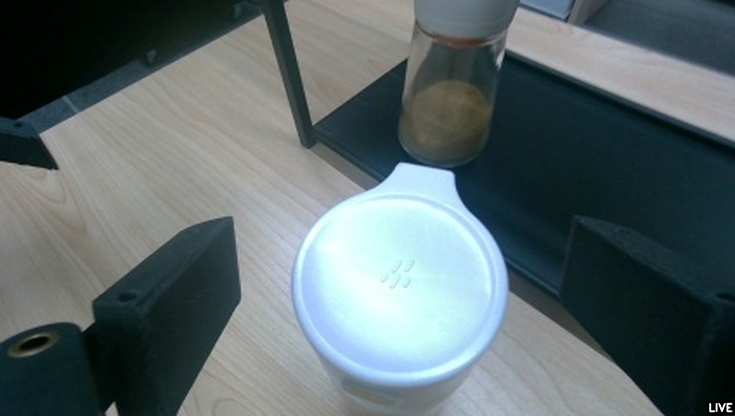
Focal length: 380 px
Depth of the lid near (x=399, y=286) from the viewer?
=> 13.2 cm
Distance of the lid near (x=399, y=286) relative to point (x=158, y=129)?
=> 36.6 cm
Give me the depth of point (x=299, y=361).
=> 24.6 cm
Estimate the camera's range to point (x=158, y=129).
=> 39.4 cm
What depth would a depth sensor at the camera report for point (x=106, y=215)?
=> 33.2 cm
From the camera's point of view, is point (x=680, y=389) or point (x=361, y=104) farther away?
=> point (x=361, y=104)
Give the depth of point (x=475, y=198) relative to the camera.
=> 30.2 cm
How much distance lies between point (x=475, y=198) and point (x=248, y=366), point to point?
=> 20.7 cm
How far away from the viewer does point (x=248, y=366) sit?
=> 24.7 cm
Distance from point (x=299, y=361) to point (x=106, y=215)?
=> 22.5 cm
